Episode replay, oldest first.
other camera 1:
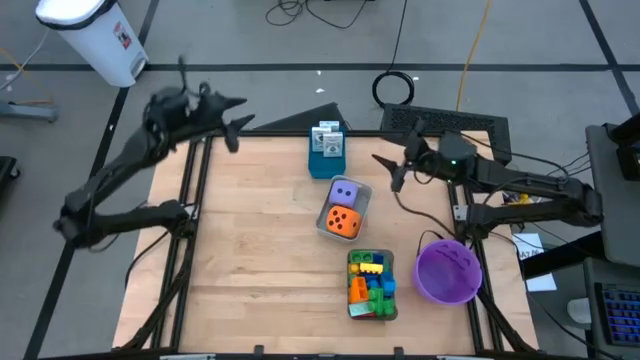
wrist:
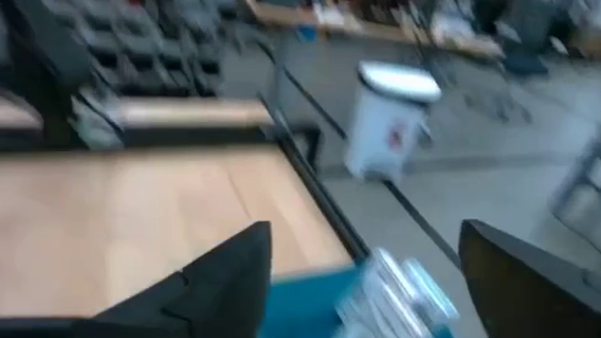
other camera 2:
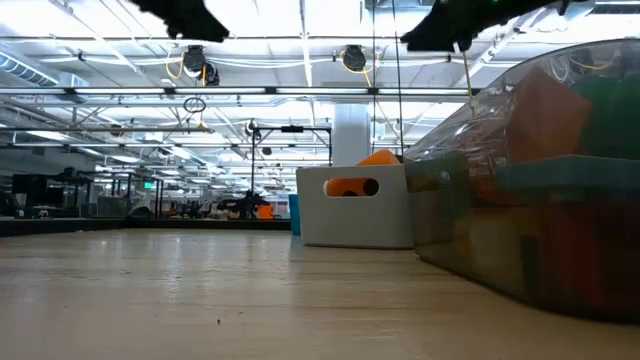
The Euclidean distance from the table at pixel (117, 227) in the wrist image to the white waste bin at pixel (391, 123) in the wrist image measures 1.84 metres.
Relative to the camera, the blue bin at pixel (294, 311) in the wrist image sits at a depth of 0.44 metres.
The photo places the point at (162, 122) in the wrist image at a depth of 0.73 metres.
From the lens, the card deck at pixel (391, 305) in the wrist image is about 0.38 metres away.
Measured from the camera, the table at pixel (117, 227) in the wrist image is 0.52 metres away.
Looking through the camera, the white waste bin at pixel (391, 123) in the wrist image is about 2.17 metres away.
